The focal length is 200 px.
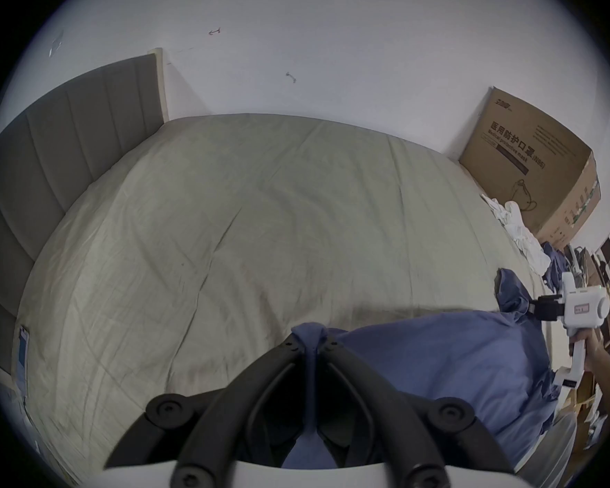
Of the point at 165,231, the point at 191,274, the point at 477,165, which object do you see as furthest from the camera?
the point at 477,165

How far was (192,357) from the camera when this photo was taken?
6.23 inches

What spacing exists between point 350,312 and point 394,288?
75 mm

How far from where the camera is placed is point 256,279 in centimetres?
22.7

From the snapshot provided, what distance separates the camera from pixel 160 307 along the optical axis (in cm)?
18.3

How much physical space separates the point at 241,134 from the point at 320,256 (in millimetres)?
480

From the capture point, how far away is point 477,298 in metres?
0.24

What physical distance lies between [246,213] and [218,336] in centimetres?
18.7

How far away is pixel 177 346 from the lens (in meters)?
0.16

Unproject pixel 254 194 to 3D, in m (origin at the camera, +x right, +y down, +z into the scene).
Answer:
(-0.088, -0.086, 0.328)

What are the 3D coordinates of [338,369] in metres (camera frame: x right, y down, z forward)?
(0.013, 0.052, 0.069)

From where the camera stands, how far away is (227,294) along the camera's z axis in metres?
0.21

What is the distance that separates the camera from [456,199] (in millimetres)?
449

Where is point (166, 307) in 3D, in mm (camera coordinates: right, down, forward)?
(-162, 73, 185)

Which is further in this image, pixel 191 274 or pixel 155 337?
pixel 191 274

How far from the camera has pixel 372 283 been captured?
9.58 inches

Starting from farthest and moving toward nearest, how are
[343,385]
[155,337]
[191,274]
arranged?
[191,274], [155,337], [343,385]

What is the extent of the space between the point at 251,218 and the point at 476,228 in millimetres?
527

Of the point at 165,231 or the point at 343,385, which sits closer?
the point at 343,385

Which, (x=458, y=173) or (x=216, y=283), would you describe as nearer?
(x=216, y=283)

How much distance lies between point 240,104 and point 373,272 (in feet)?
2.82

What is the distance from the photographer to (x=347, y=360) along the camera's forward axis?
0.07 m
